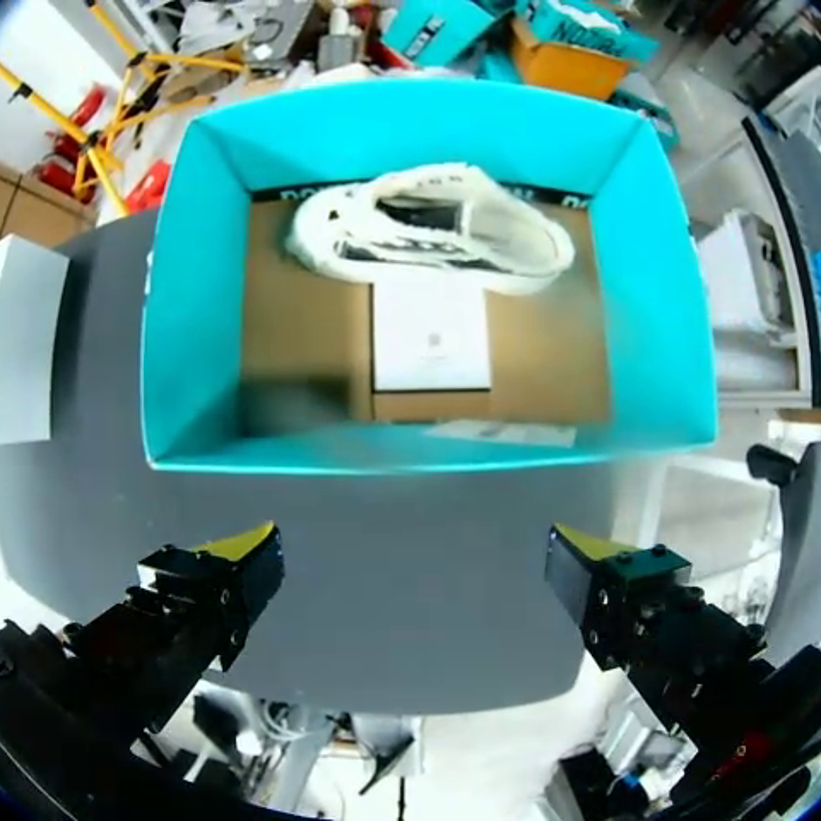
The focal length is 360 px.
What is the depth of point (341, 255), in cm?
29.5
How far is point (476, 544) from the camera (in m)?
0.350
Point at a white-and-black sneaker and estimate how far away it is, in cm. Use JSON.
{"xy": [435, 221], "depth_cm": 29.1}
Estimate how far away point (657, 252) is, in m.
0.240
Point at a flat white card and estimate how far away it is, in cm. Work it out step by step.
Pixel: (431, 334)
Endpoints: (373, 334), (488, 334)
Span in the image = 488 - 373 = 115 px
Real span ≈ 11.2 cm
Distance from the camera = focal length × real span / span in the image = 360 × 11.2 / 115 = 35.1 cm
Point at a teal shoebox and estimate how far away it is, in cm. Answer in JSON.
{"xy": [187, 308], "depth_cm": 23.4}
